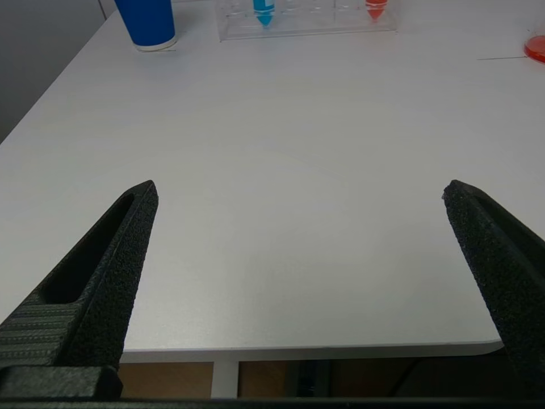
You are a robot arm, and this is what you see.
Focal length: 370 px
point (x=224, y=120) camera distance - 14.4 in
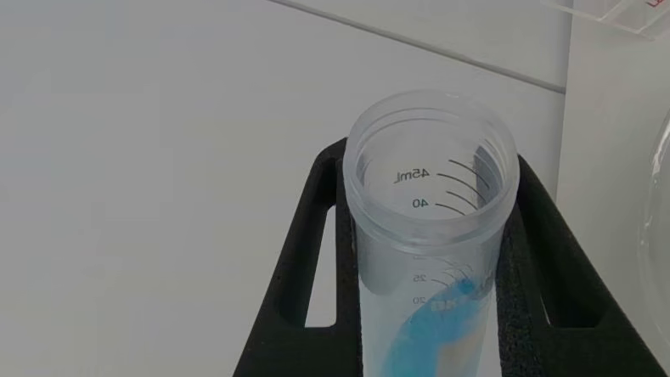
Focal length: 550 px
point (x=316, y=6) camera distance - 15.0 in
